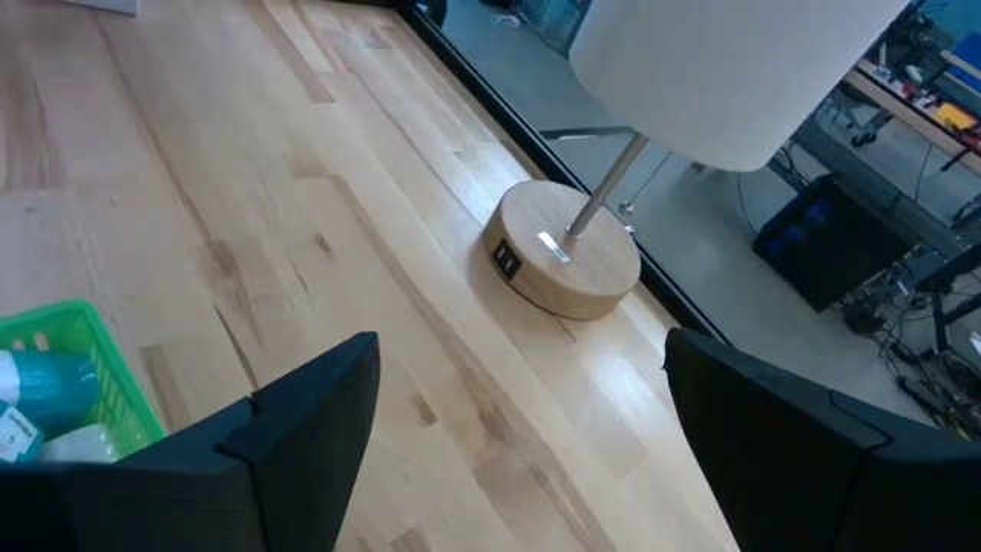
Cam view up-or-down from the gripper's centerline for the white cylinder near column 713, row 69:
up
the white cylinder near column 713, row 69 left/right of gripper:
right
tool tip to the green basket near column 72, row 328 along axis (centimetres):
10
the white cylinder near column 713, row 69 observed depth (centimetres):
27
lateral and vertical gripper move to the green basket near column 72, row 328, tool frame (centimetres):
19 to the left, 4 down
